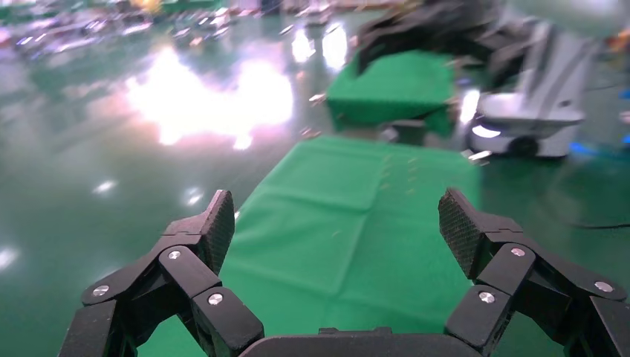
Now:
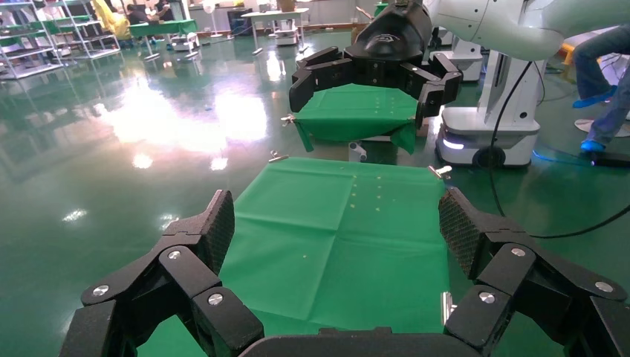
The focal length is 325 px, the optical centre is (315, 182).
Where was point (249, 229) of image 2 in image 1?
[279, 205]
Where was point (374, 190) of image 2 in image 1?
[405, 172]
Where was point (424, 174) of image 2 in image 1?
[458, 159]
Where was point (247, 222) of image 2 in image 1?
[276, 198]
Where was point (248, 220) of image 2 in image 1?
[277, 196]
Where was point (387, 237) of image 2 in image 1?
[418, 220]
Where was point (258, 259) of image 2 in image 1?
[288, 233]
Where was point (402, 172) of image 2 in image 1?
[435, 156]
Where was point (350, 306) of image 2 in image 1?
[380, 284]
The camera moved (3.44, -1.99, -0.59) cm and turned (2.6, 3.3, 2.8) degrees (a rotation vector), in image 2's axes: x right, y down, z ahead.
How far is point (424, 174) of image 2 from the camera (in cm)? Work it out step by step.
Same point in image 1: (458, 159)
Lens distortion: small
Corrected for the turn = (458, 159) rotated by (-2.6, -3.3, -2.8) degrees = (435, 168)
Parallax in x = 435 − 424 = 11 px
Pixels from centre = 435 − 315 = 120 px
Depth = (focal length × move right − pixels from centre × move ahead) / parallax = (325 × 3.44 − 120 × (-0.59)) / 11 = (1118 − (-70.8)) / 11 = 1188.8 / 11 = 108.1 cm
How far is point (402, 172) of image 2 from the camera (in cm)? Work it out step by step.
Same point in image 1: (435, 156)
Lens distortion: small
Corrected for the turn = (435, 156) rotated by (-2.6, -3.3, -2.8) degrees = (413, 166)
Parallax in x = 413 − 402 = 11 px
Pixels from centre = 413 − 315 = 98 px
Depth = (focal length × move right − pixels from centre × move ahead) / parallax = (325 × 3.44 − 98 × (-0.59)) / 11 = (1118 − (-57.82)) / 11 = 1175.82 / 11 = 106.9 cm
